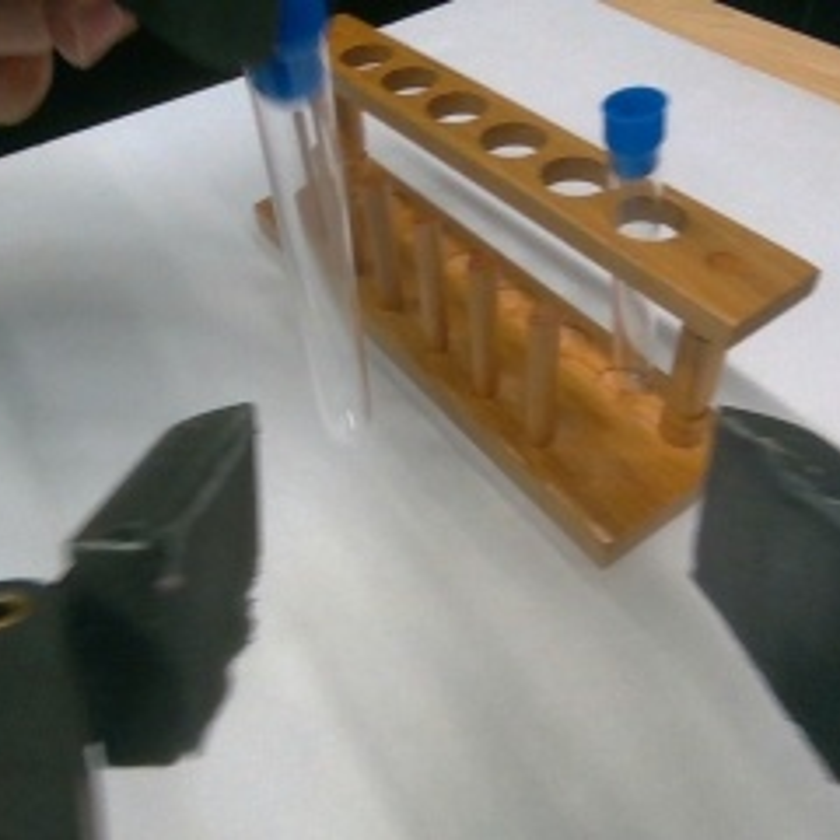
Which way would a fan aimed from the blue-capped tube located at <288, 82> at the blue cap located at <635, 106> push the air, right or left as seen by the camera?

right

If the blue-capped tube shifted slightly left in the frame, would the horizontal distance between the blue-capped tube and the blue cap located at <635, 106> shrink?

no

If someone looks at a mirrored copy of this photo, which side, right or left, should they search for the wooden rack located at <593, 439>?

left

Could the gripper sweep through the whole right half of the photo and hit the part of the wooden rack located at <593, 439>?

yes

